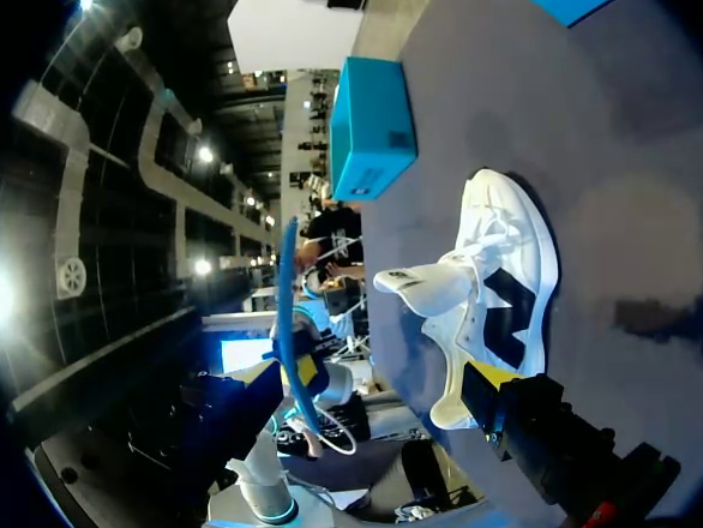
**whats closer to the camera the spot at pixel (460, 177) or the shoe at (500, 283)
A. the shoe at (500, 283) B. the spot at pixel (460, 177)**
A

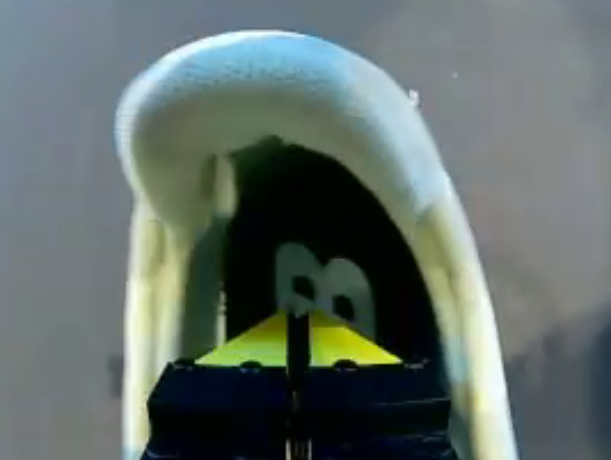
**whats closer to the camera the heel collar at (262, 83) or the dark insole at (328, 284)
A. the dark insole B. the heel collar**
B

